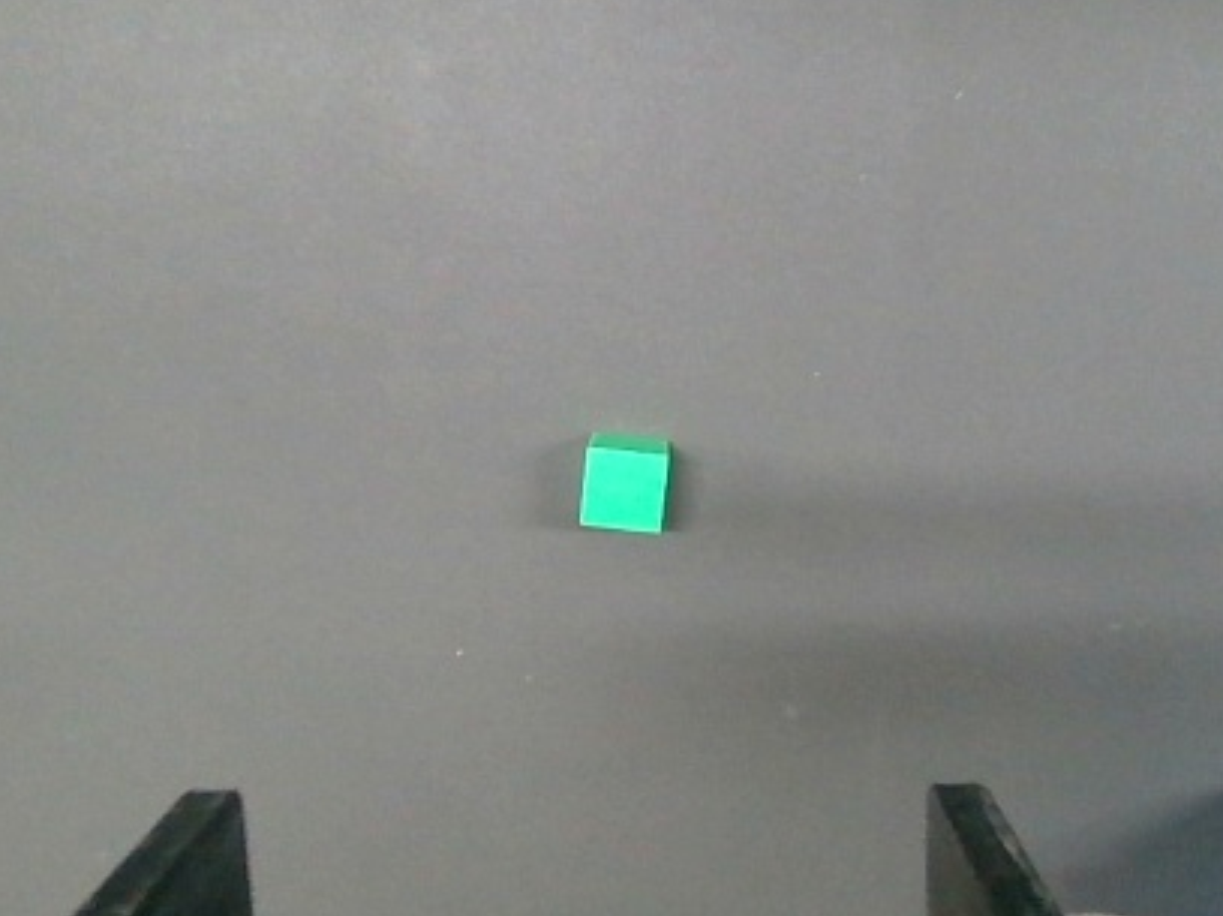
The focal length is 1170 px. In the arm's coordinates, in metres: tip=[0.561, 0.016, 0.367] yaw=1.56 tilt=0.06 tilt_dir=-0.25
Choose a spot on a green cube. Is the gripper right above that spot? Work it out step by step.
Green cube: at (626, 473)
Where the gripper would land: (651, 457)
Offset right in the image: about -0.011 m
Offset up in the image: about -0.007 m
Image right, in the arm's axes = (cos(yaw), sin(yaw)) = (cos(1.56), sin(1.56)) = (0.011, 1.000)
Image up, in the arm's axes = (-sin(yaw), cos(yaw)) = (-1.000, 0.011)
Move = offset right * image right + offset up * image up = -0.011 * (0.011, 1.000) + (-0.007) * (-1.000, 0.011) = (0.007, -0.011) m
New position = tip + move = (0.561, 0.016) + (0.007, -0.011) = (0.568, 0.005) m
Distance to move = sqrt(0.007^2 + (-0.011)^2) = 0.013 m
Lined up (within 0.02 m)? 0.013 < 0.02, so yes
